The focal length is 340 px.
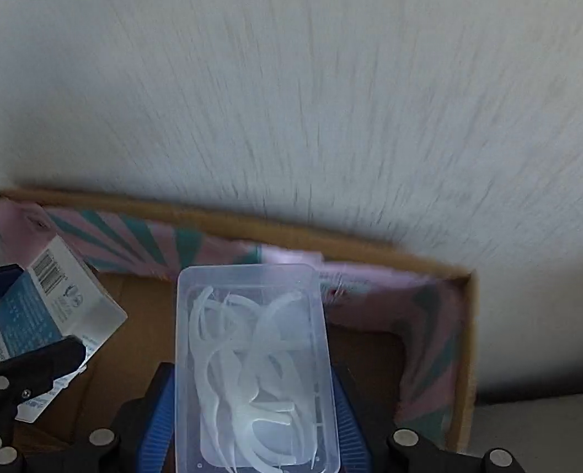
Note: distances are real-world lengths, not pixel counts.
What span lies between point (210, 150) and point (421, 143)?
0.075m

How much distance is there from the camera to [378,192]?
4.90 inches

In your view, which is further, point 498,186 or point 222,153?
point 222,153

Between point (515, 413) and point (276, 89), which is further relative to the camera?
point (515, 413)

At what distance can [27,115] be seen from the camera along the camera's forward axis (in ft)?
0.366

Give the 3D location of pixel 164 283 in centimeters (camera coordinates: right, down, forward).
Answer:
(-8.9, 3.2, 22.3)

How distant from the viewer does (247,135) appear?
0.371 ft

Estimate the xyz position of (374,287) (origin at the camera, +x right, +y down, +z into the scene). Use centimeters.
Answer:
(3.8, 2.2, 14.8)

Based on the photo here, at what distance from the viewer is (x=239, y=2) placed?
0.069m

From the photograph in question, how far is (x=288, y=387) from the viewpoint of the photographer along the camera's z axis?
11.3 cm

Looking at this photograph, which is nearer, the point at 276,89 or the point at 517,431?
the point at 276,89

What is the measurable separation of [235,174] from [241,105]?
0.037 meters

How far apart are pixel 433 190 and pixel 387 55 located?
0.180 ft

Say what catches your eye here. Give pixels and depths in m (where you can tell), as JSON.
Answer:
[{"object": "clear plastic case", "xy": [256, 379]}, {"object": "white wall", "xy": [304, 75], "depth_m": 0.087}]

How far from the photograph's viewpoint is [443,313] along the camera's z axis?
5.30 inches

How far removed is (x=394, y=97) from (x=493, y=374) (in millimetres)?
313

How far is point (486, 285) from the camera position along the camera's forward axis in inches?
6.19

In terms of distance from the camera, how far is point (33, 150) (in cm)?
13.6
